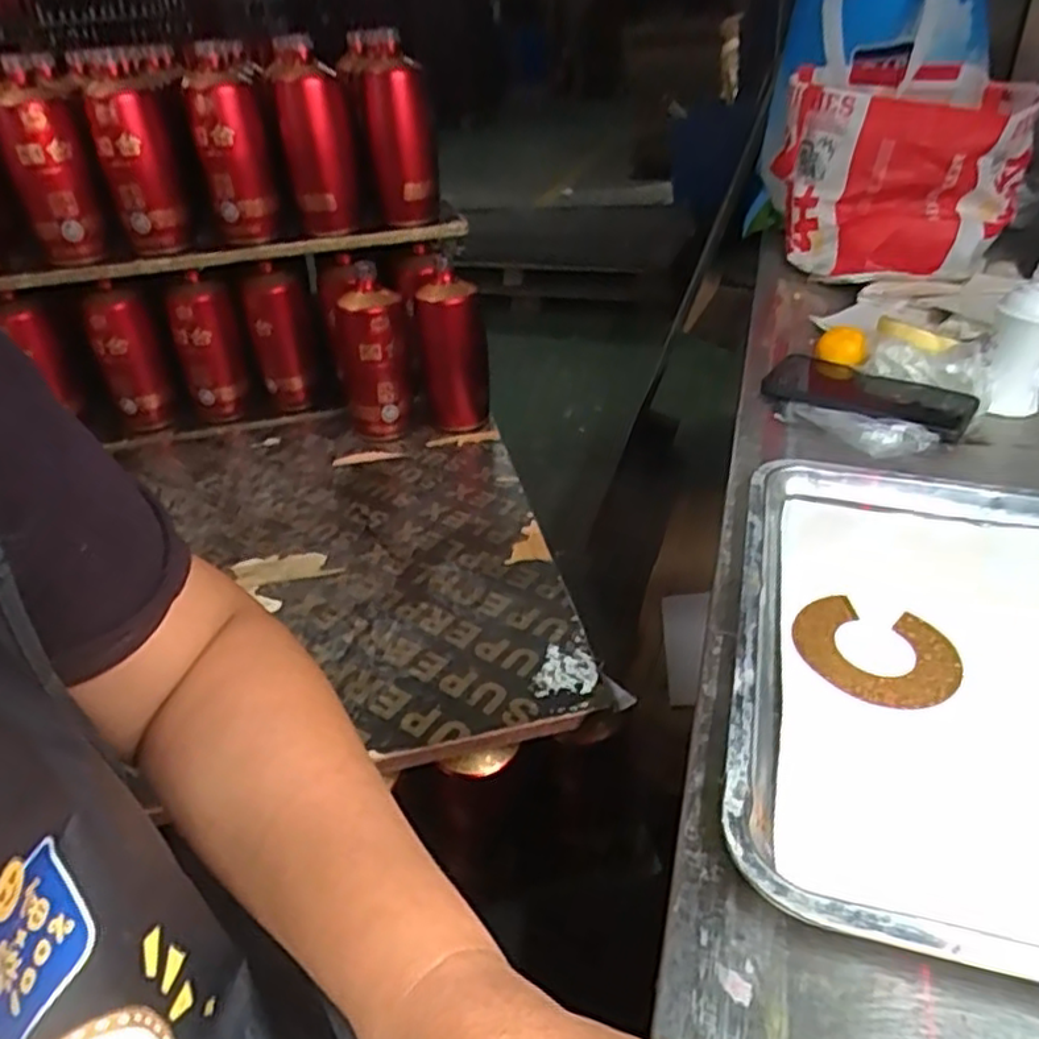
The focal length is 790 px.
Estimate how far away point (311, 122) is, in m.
0.899
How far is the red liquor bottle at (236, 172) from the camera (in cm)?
92.5
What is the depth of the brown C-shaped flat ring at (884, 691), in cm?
42.1
